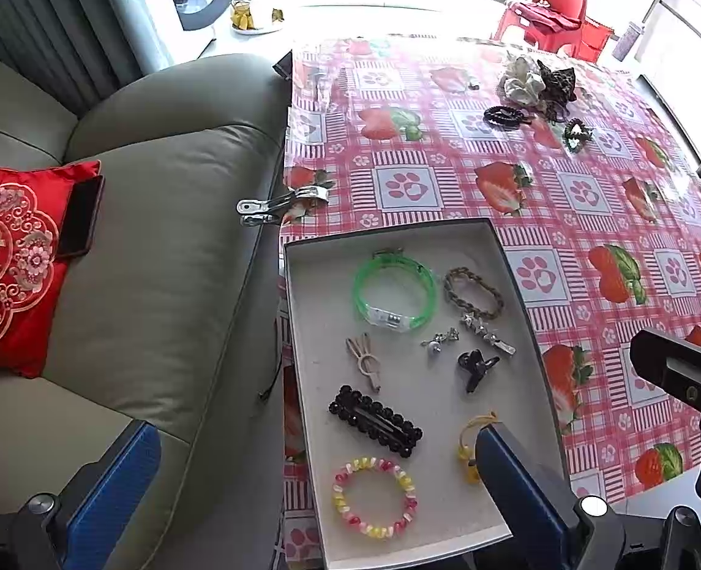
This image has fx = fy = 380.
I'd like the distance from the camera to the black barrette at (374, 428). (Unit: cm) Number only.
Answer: 29
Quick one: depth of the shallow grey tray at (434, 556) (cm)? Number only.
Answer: 23
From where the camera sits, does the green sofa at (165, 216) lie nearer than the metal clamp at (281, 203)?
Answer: Nope.
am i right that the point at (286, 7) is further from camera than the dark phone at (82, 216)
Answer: Yep.
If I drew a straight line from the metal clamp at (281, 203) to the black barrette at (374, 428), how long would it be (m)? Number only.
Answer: 0.27
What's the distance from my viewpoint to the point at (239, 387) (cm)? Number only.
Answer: 56
